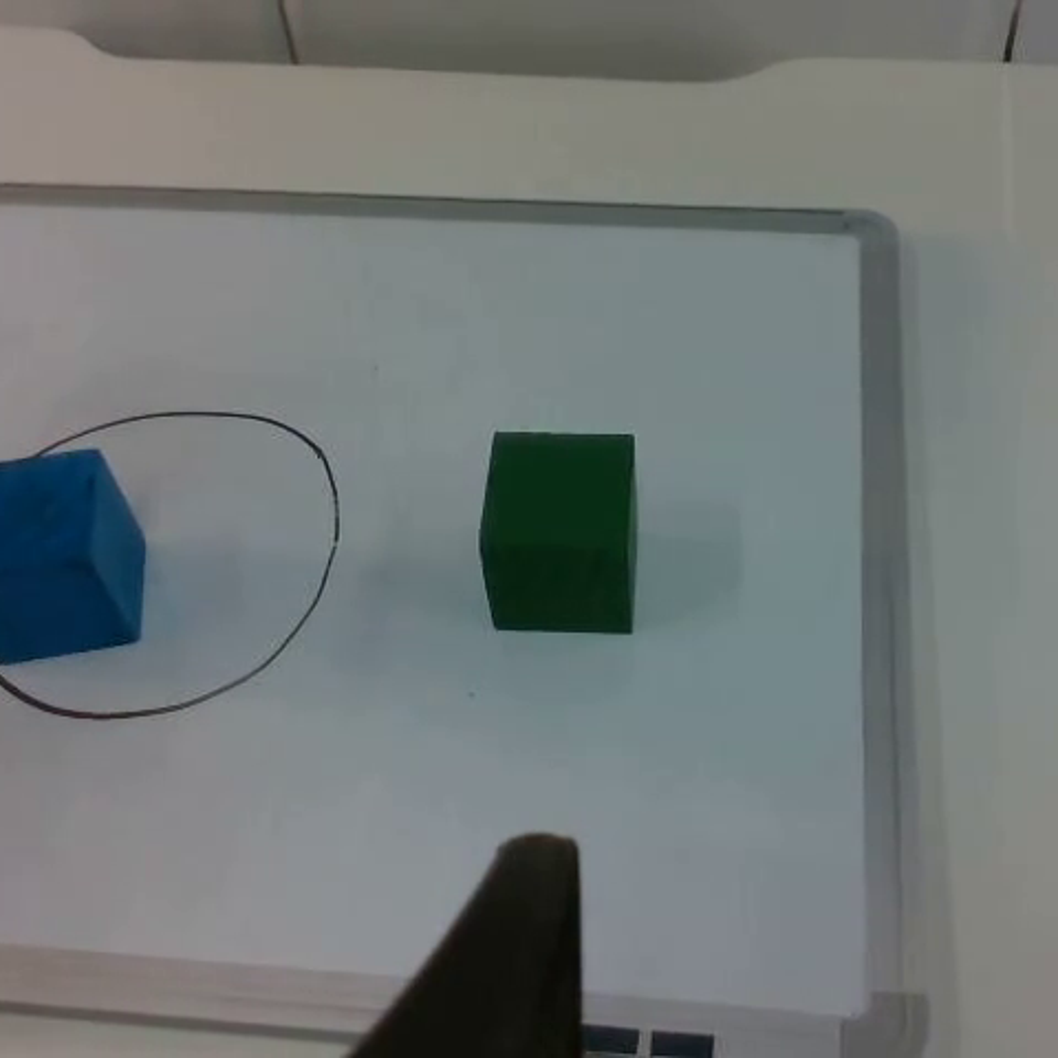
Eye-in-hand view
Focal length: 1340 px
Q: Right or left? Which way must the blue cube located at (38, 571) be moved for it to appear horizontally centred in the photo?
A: right
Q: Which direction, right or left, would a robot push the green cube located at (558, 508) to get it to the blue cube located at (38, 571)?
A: left
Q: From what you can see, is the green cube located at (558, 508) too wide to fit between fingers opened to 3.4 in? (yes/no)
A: no
